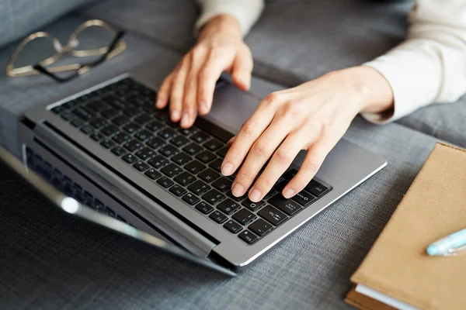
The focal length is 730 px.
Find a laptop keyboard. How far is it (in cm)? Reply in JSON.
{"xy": [179, 159], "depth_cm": 65.9}
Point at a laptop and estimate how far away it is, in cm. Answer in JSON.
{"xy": [170, 172], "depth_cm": 64.3}
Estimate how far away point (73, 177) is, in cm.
66.4
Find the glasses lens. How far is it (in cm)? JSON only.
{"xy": [36, 52], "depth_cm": 84.5}
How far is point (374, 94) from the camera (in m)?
0.719
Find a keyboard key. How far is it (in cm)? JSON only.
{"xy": [285, 204], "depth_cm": 61.2}
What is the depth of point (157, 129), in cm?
70.3
